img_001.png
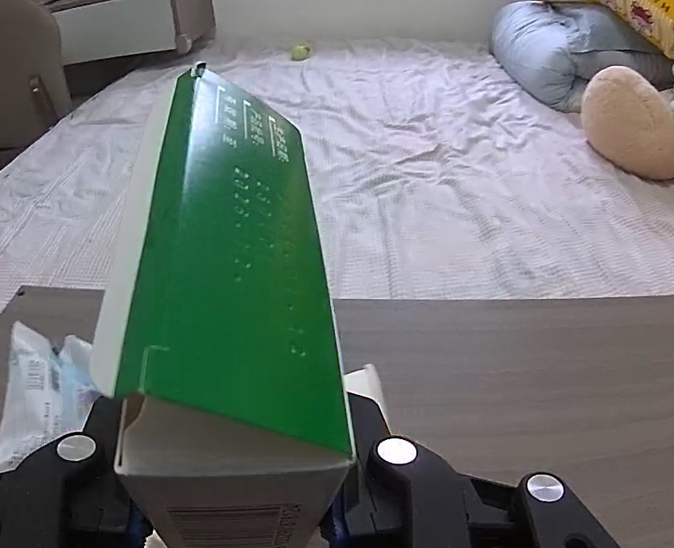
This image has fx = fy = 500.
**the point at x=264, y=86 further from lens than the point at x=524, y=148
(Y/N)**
Y.

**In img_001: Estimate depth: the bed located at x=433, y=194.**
Around 71.6 centimeters.

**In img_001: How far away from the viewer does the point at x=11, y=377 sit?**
Around 23.2 centimeters.

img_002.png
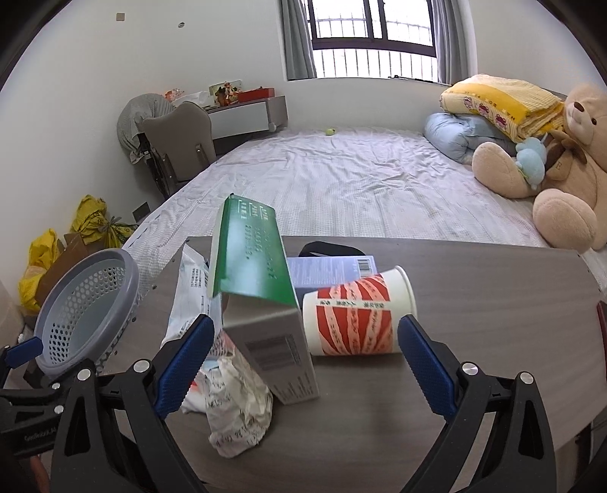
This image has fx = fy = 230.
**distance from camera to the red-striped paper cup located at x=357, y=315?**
Around 15.4 centimeters.

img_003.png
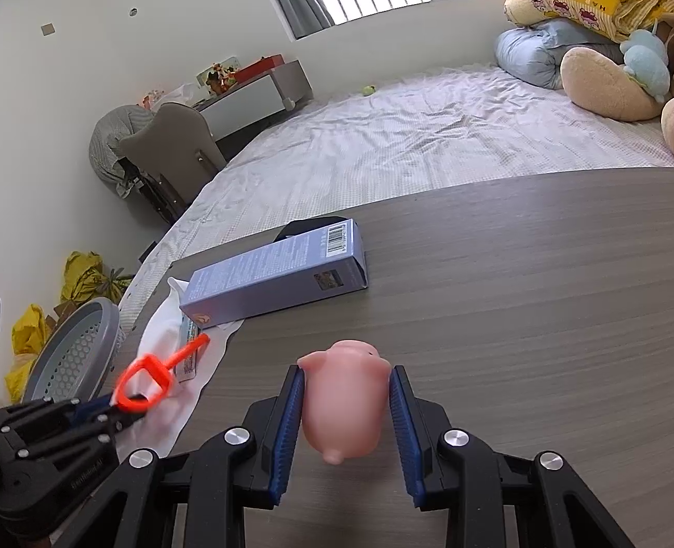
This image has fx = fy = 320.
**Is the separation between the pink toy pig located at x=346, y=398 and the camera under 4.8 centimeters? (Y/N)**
N.

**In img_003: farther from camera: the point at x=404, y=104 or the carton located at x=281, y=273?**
The point at x=404, y=104.

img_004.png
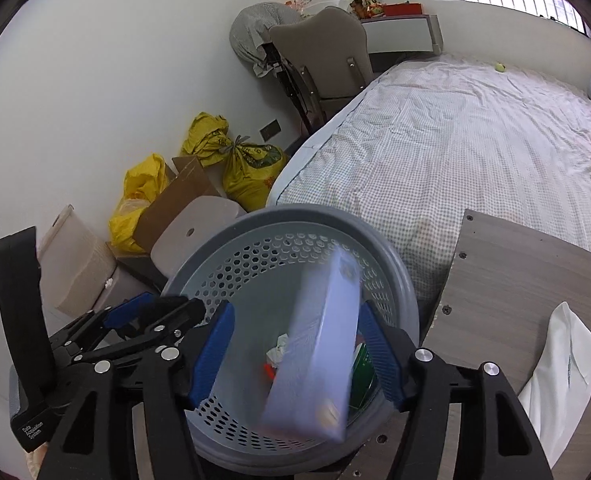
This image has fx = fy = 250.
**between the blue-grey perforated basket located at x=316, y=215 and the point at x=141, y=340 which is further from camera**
The blue-grey perforated basket located at x=316, y=215.

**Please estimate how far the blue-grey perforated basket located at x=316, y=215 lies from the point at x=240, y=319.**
Around 19.9 centimeters.

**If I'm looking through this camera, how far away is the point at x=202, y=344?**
Around 8.2 centimeters.

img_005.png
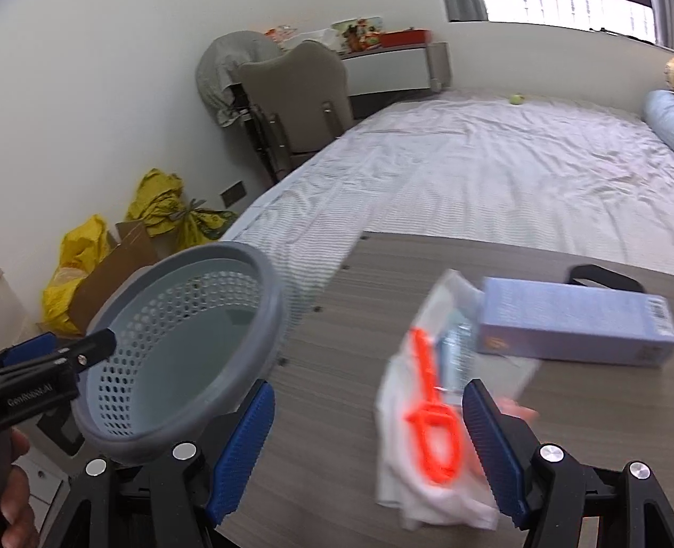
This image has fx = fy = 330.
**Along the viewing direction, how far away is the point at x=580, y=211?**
Around 44.3 centimeters.

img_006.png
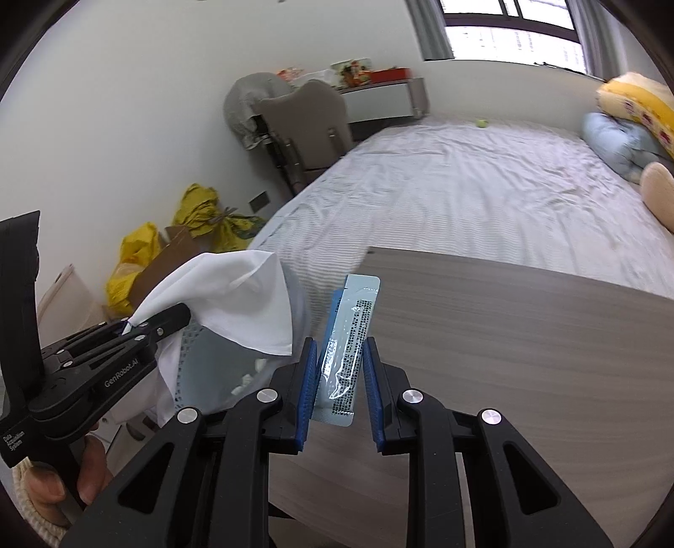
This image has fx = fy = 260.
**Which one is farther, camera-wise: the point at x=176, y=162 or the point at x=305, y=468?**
The point at x=176, y=162.

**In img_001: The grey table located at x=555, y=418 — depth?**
Around 29.3 centimeters.

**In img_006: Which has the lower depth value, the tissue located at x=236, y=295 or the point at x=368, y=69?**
The tissue located at x=236, y=295.

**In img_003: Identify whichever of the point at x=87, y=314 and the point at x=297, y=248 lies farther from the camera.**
The point at x=87, y=314.

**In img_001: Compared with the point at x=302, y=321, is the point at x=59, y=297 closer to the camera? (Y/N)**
N.

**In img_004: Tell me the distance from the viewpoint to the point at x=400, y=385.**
Around 6.3 centimeters.

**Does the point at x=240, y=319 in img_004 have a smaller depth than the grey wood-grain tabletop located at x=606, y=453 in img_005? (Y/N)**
N.

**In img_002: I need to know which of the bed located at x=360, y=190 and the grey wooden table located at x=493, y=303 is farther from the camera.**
The bed.

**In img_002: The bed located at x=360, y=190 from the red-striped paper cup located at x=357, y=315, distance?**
Around 55.2 centimeters.

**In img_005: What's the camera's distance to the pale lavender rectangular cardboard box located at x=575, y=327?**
Around 16.2 centimeters.

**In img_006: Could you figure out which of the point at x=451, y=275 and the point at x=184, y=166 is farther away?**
The point at x=184, y=166.

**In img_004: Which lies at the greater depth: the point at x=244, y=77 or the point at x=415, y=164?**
The point at x=244, y=77.

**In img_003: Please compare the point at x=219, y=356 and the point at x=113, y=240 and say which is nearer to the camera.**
The point at x=219, y=356.

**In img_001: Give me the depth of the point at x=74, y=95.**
Around 136.1 centimeters.

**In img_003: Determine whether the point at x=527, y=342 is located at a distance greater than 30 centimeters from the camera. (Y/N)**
N.

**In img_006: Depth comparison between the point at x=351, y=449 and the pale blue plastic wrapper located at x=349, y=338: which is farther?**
The point at x=351, y=449.

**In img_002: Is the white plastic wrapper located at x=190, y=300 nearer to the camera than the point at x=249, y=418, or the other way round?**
The point at x=249, y=418.

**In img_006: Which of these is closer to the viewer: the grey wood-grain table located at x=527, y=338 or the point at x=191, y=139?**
The grey wood-grain table located at x=527, y=338.

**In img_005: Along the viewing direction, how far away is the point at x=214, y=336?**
Around 44.4 centimeters.

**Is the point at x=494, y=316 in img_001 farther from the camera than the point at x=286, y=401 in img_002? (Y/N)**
Y.

